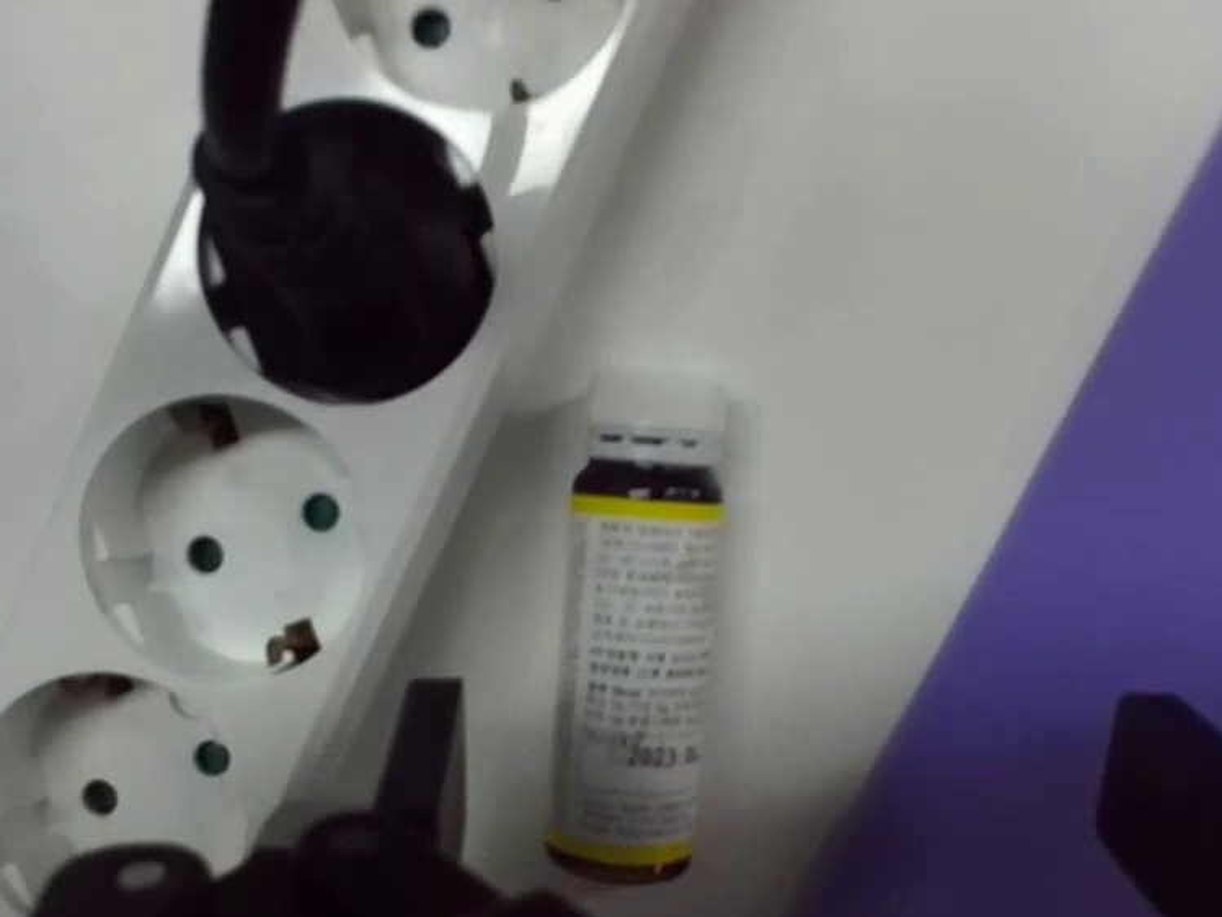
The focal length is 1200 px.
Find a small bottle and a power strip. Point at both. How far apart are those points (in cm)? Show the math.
Small bottle: at (645, 503), depth ≈ 17.7 cm
Power strip: at (260, 503), depth ≈ 17.9 cm
Gap in the image plane ≈ 5.8 cm
Depth gap = 17.9 - 17.7 = 0.2 cm
Straight-line distance = √(gap in the image plane² + depth gap²) = √(5.8² + 0.2²) = 5.8 cm
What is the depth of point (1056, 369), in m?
0.195
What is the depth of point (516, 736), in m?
0.206
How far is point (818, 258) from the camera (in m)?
0.195
